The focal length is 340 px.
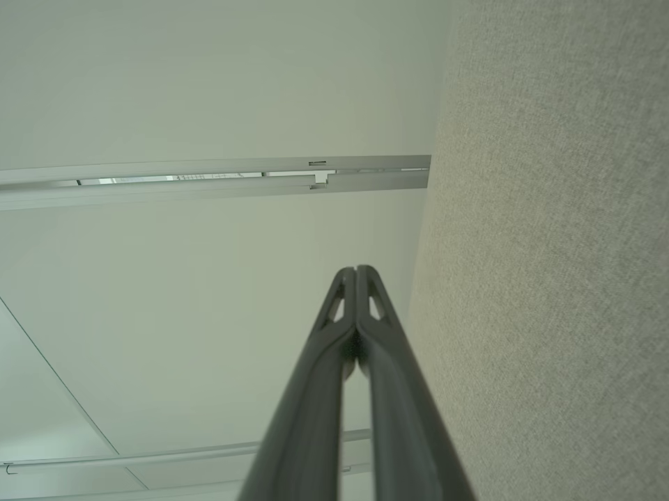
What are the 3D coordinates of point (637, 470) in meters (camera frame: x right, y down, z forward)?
(0.131, 0.095, 0.138)

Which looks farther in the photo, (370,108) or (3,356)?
(3,356)

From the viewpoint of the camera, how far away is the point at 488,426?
256mm

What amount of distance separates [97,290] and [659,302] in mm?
903

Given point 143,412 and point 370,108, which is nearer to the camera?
point 370,108

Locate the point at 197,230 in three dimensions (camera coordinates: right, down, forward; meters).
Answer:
(-0.276, -0.039, 0.700)

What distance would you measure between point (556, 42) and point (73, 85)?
68.3 centimetres

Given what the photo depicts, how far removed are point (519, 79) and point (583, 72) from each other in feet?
0.171

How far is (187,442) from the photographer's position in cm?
111.0

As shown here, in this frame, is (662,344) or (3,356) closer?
(662,344)

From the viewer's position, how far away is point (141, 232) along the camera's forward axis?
0.692 m

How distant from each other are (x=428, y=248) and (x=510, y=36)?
0.710 ft

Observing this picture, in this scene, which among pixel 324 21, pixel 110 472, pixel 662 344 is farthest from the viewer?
pixel 110 472

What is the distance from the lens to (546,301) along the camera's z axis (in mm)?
189

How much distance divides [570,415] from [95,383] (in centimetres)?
110.2

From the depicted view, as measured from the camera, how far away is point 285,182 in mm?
657

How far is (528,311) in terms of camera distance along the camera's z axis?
0.204 metres

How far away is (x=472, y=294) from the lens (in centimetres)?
27.3

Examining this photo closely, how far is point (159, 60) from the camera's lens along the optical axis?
1.787ft

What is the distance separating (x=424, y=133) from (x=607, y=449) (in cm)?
57.1

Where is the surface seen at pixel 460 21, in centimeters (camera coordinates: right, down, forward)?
(10.8, -19.7, 28.5)

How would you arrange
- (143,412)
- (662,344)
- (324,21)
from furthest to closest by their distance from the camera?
(143,412), (324,21), (662,344)

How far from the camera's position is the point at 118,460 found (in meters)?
1.131
